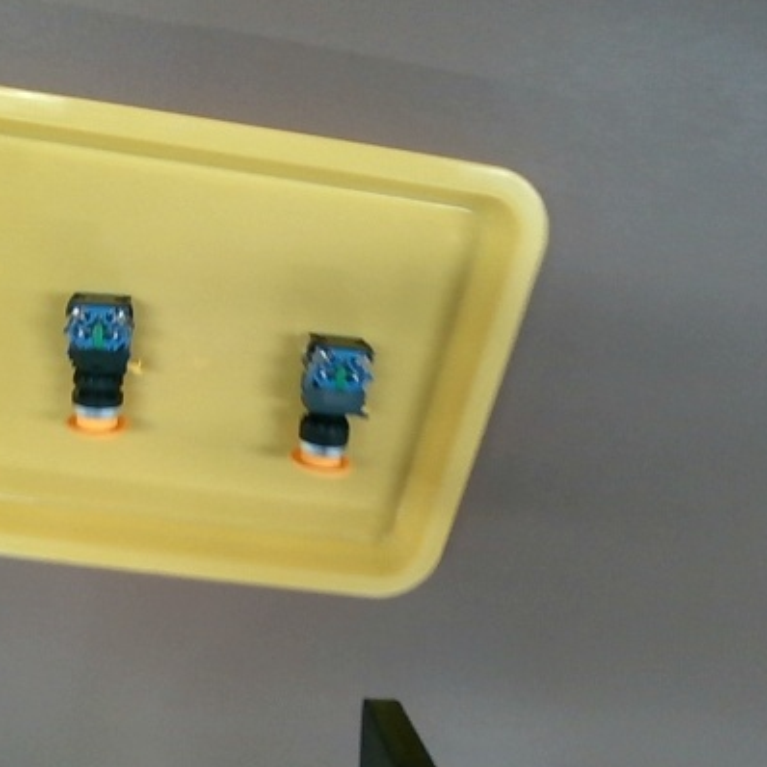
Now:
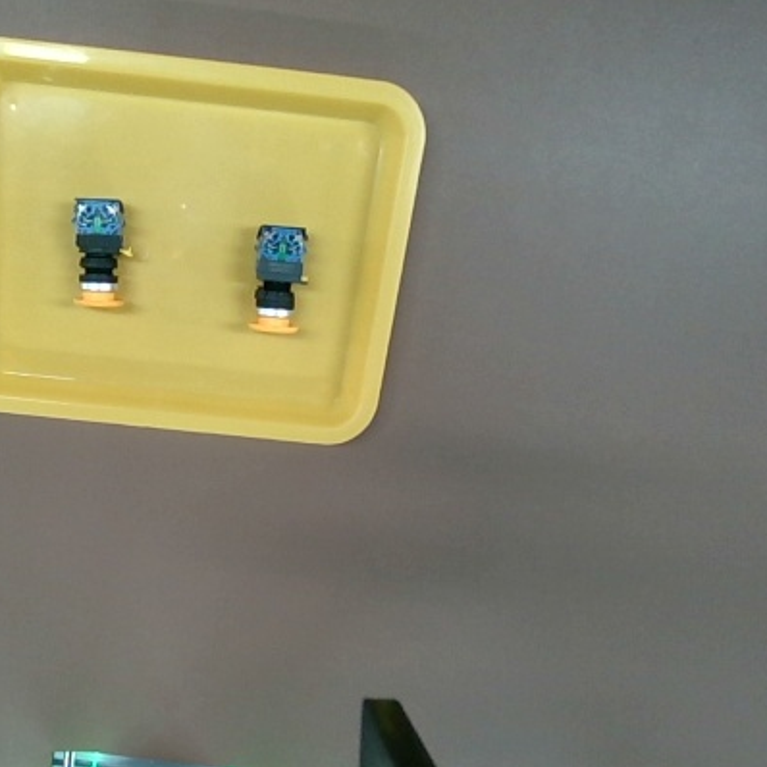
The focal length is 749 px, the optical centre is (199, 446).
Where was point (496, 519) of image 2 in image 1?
[558, 663]
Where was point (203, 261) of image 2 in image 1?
[233, 371]
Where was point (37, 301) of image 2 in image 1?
[16, 412]
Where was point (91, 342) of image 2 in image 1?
[85, 461]
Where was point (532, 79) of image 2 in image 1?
[691, 162]
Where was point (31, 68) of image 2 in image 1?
[9, 120]
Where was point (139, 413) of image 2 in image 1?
[144, 553]
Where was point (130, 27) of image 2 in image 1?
[149, 64]
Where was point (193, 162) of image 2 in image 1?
[227, 249]
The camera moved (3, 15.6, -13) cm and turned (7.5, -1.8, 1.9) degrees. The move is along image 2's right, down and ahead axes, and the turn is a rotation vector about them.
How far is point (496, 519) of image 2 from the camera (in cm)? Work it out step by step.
In image 1: (558, 663)
Lens distortion: small
Without the rotation = (558, 663) rotated by (-7.5, 1.8, -1.9) degrees = (615, 765)
Disparity in y = 765 - 519 = 246 px
Pixels from centre = 765 - 446 = 319 px
Depth = (focal length × move down - pixels from centre × move ahead) / disparity = (749 × 15.6 - 319 × (-13)) / 246 = (11684.4 - (-4147)) / 246 = 15831.4 / 246 = 64.4 cm
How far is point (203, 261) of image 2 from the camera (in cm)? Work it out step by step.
In image 1: (233, 371)
Lens distortion: small
Without the rotation = (233, 371) rotated by (-7.5, 1.8, -1.9) degrees = (256, 468)
Disparity in y = 468 - 261 = 207 px
Pixels from centre = 468 - 446 = 22 px
Depth = (focal length × move down - pixels from centre × move ahead) / disparity = (749 × 15.6 - 22 × (-13)) / 207 = (11684.4 - (-286)) / 207 = 11970.4 / 207 = 57.8 cm
